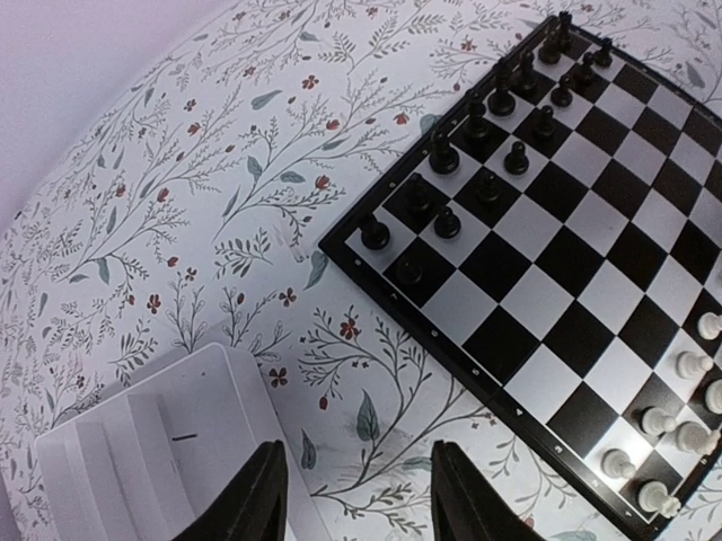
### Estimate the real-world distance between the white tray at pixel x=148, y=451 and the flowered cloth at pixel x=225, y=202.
20.5 centimeters

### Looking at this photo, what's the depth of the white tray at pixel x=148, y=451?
22.7 centimeters

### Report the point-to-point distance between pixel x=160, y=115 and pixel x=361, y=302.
32.1 centimeters

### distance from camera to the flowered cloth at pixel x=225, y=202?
30.1 centimeters

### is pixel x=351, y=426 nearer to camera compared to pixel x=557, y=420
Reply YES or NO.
NO

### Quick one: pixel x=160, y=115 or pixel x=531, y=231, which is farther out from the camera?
pixel x=160, y=115

